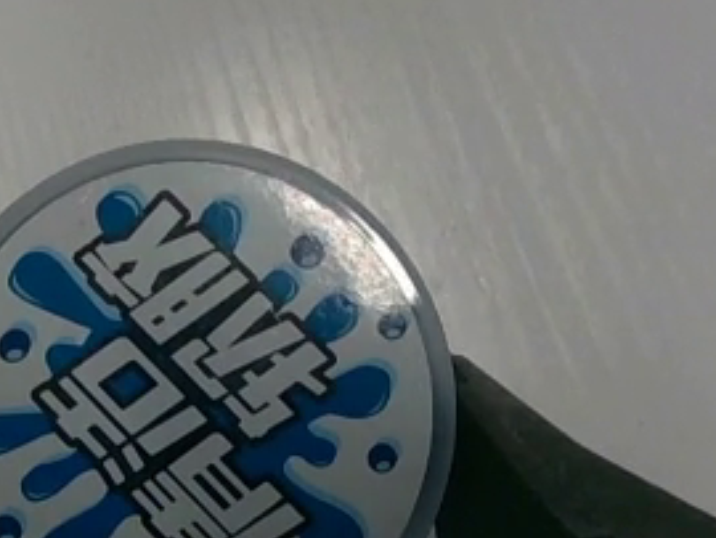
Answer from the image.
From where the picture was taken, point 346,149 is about 19.4 centimetres away.
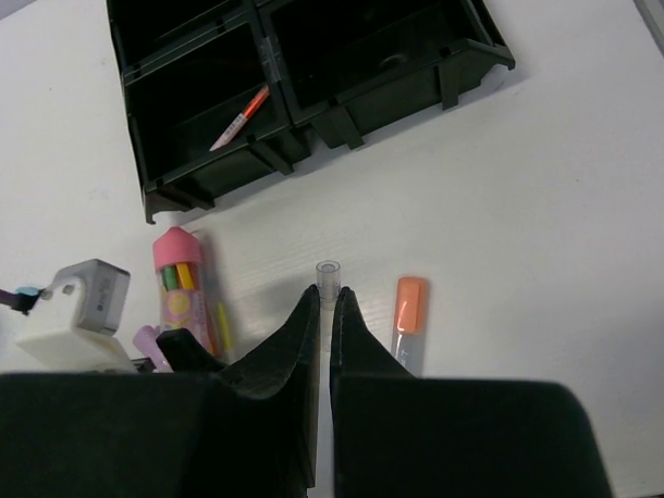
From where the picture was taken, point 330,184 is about 39.9 centimetres away.
